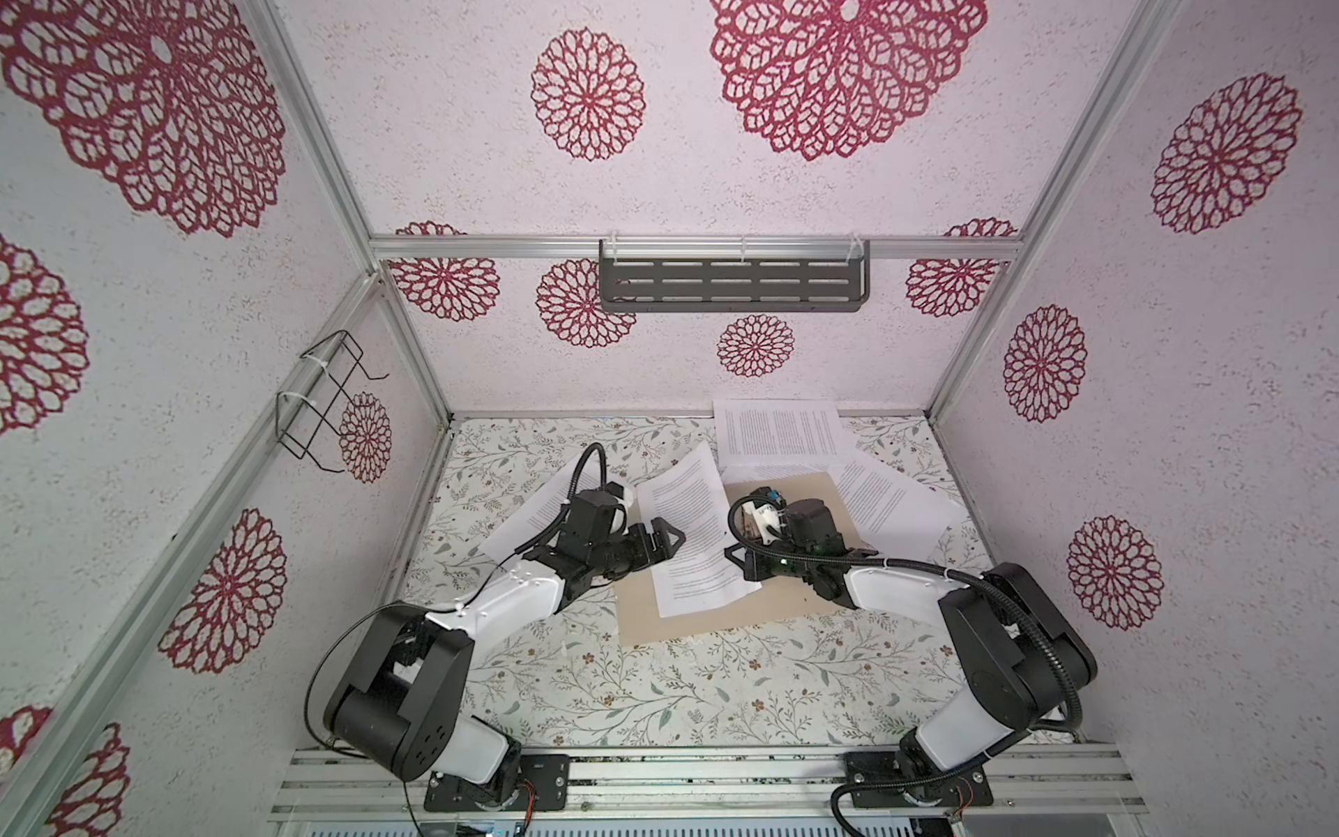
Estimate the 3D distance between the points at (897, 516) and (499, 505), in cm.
81.8
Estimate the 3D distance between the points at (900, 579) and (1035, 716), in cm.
17.3
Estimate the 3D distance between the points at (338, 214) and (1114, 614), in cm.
140.0
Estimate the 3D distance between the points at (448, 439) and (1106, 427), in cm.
127.2
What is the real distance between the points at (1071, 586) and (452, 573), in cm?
108.6
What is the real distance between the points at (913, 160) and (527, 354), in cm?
81.5
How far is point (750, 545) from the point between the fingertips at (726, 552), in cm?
11.3
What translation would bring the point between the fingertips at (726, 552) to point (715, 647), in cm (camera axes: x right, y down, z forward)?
-2.4, 15.6, -4.0
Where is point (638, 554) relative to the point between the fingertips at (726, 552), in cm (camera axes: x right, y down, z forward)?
-14.9, -2.0, -13.7
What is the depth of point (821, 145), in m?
0.836
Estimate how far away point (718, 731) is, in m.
0.800
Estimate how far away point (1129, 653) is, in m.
0.767
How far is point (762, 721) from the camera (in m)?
0.810
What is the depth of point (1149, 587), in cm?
73.5
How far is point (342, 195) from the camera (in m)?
0.857
